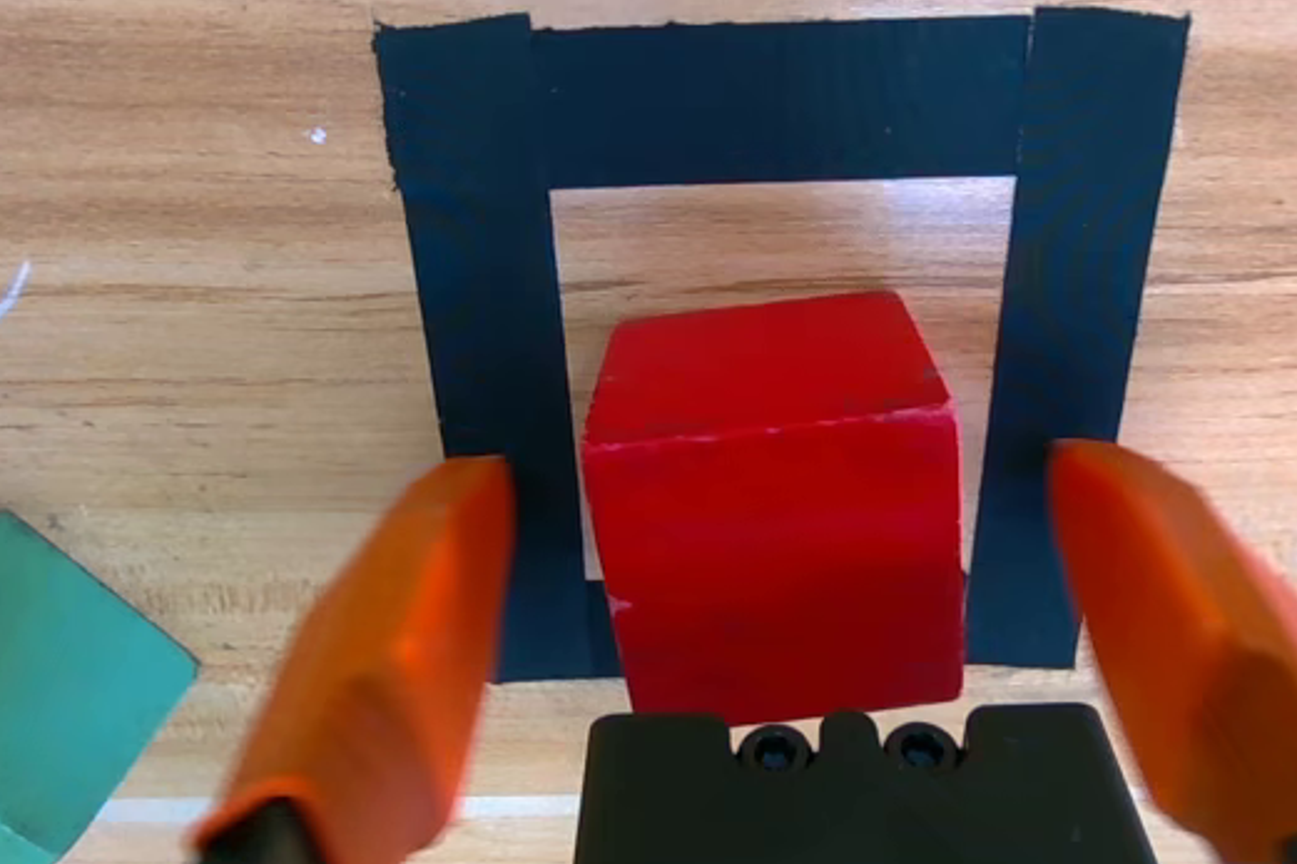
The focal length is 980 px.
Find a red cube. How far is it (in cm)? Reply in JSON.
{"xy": [772, 501], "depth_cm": 10.3}
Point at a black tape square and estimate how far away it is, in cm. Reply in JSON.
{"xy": [775, 103], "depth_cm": 12.6}
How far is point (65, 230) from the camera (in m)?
0.133
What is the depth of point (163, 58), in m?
0.124
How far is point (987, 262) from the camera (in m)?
0.135
